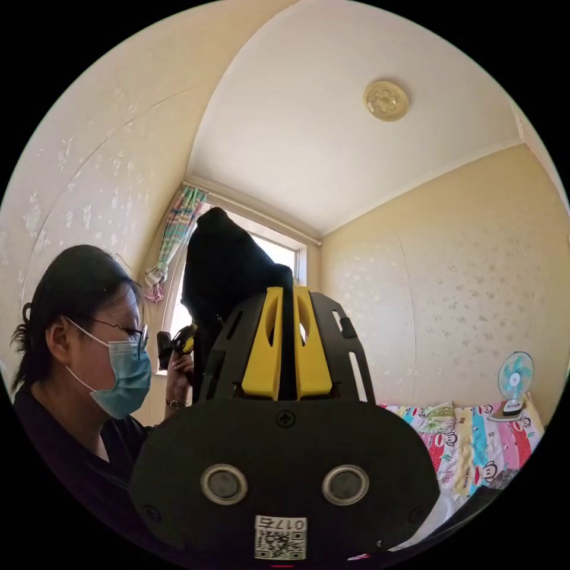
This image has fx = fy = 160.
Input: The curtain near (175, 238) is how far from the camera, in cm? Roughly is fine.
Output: 184cm
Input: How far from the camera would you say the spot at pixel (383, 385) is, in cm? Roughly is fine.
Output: 191cm
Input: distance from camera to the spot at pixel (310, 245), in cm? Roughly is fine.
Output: 352cm
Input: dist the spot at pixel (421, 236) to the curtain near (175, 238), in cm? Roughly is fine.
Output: 345cm
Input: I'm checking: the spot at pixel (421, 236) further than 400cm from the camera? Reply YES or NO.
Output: NO
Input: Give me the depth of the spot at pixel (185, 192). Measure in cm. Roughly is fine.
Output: 202cm
